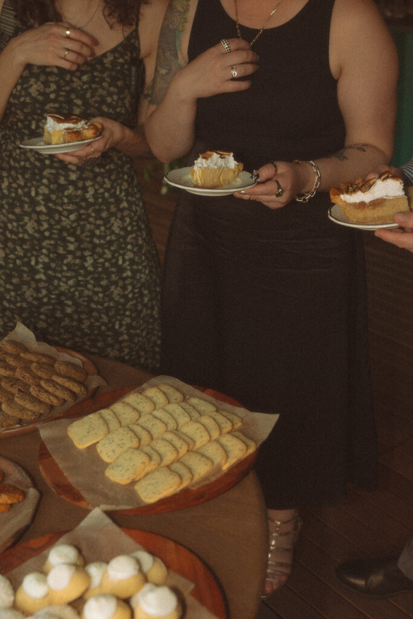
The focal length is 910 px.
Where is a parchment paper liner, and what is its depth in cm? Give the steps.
Pixel: (95, 466)
Opposite edges: (63, 472), (277, 414)
Apparent size = sqrt((277 - 63)^2 + (472 - 414)^2) = 222 px
Physical size: about 31.7 cm
Depth = focal length * physical size / apparent size = 910 * 31.7 / 222 = 129.9 cm
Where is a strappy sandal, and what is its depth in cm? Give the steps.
Pixel: (275, 546)
Opposite edges: (265, 598), (295, 510)
Apparent size = sqrt((295 - 265)^2 + (598 - 510)^2) = 93 px
Physical size: about 20.3 cm
Depth = focal length * physical size / apparent size = 910 * 20.3 / 93 = 198.6 cm
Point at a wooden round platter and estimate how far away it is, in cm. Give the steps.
Pixel: (150, 508)
Opposite edges: (39, 454), (241, 479)
Apparent size = sqrt((241 - 39)^2 + (479 - 454)^2) = 204 px
Physical size: about 28.5 cm
Depth = focal length * physical size / apparent size = 910 * 28.5 / 204 = 127.1 cm
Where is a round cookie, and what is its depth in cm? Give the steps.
Pixel: (123, 576)
Opposite edges: (102, 592), (138, 564)
Apparent size = sqrt((138 - 102)^2 + (592 - 564)^2) = 46 px
Physical size: about 5.6 cm
Depth = focal length * physical size / apparent size = 910 * 5.6 / 46 = 110.8 cm
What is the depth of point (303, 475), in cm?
195.8
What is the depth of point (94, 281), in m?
1.847
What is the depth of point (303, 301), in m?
1.793
